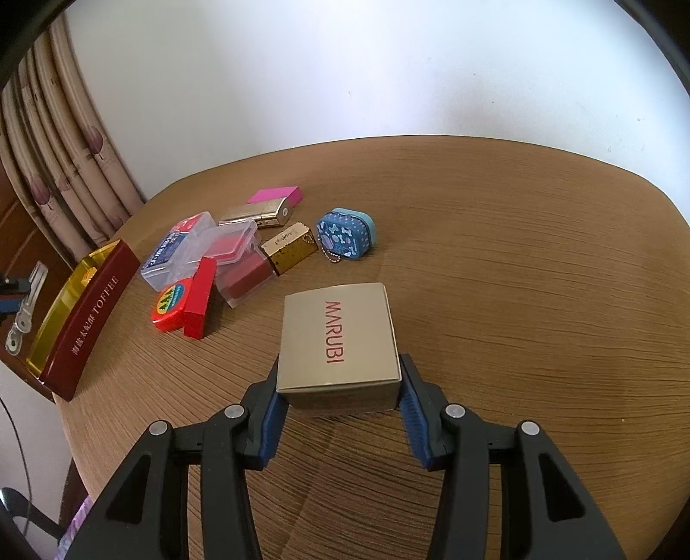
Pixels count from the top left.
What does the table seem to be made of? It seems to be made of wood or a wood-look laminate.
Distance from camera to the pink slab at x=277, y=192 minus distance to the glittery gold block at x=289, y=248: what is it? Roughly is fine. 8 cm
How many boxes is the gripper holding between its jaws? The gripper is holding one box.
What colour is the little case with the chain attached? Blue with a lighter pattern
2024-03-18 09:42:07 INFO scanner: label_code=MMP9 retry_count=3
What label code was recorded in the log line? The recorded label code was MMP9.
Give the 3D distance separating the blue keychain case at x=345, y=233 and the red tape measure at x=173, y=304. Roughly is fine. 15 cm
